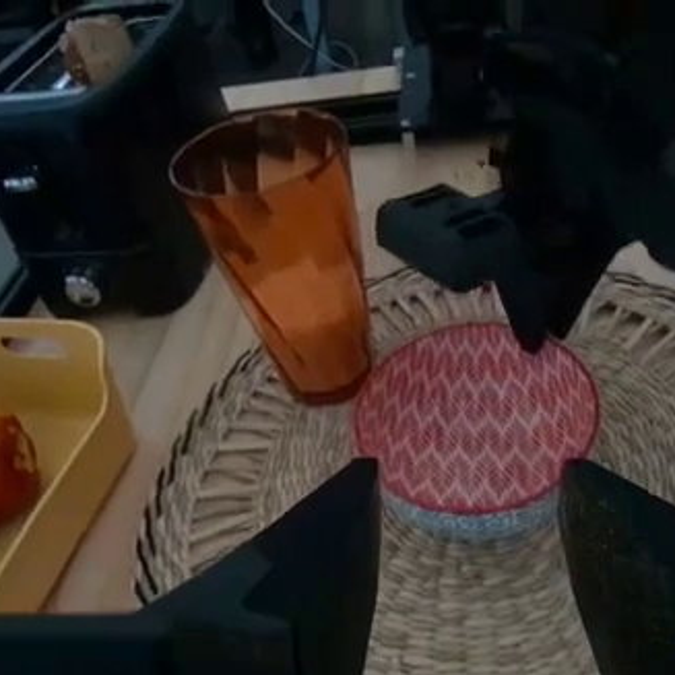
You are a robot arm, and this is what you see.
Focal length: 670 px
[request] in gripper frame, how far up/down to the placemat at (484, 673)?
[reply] down by 171 mm
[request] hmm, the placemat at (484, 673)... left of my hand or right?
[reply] right
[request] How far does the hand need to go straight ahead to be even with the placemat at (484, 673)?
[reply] 140 mm
